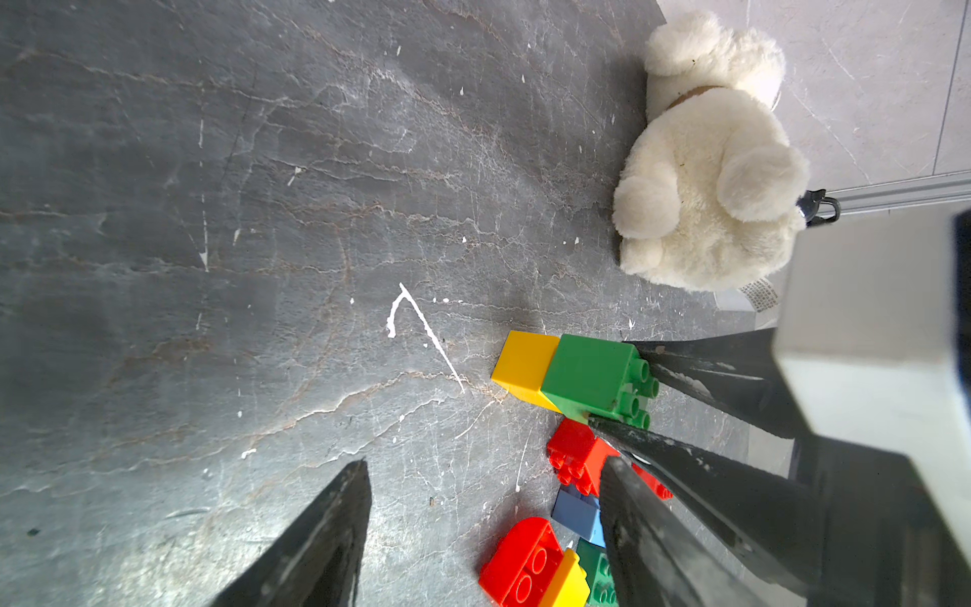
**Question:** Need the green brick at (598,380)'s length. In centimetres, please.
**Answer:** About 5.3 cm, I think.

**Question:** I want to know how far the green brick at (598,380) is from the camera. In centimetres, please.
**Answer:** 16.1 cm, roughly.

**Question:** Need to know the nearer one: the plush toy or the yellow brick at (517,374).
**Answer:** The yellow brick, by the look of it.

